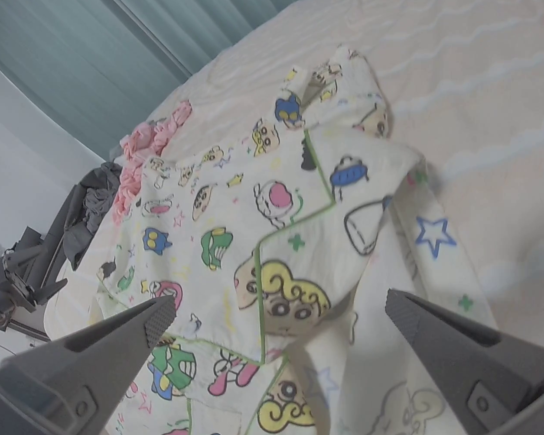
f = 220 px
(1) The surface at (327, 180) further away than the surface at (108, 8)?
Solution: Nope
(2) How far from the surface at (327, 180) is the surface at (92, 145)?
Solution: 288 centimetres
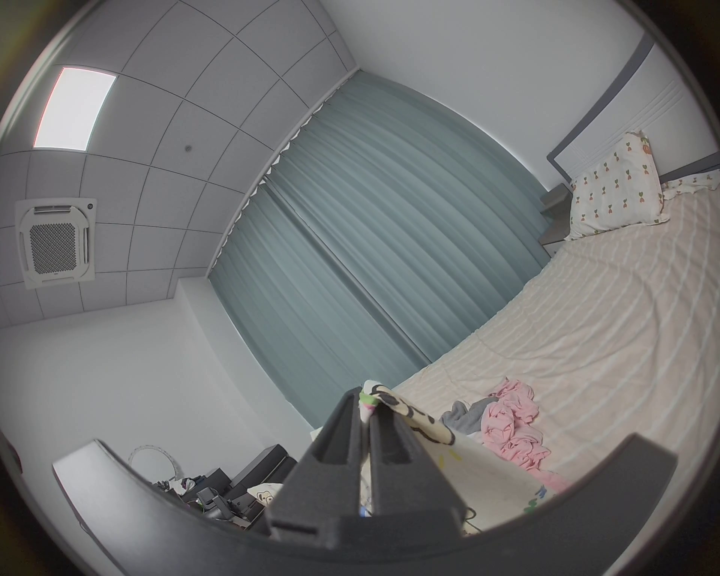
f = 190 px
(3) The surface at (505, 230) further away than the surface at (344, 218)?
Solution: Nope
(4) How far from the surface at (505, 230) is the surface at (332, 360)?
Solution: 185 centimetres
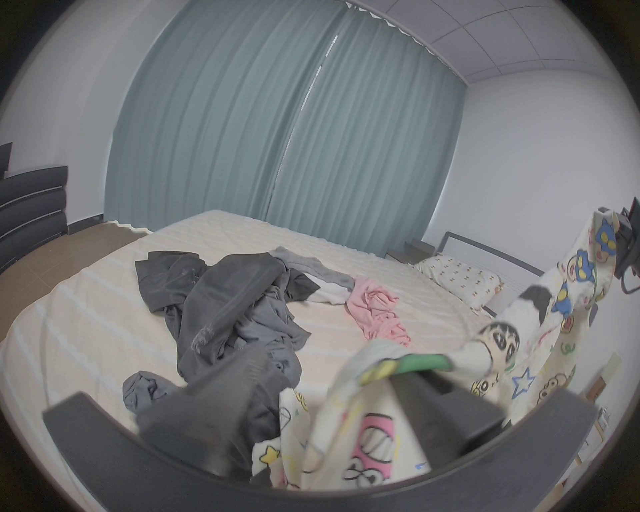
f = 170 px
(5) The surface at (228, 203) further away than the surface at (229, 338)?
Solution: Yep
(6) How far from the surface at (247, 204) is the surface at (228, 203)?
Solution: 15 centimetres
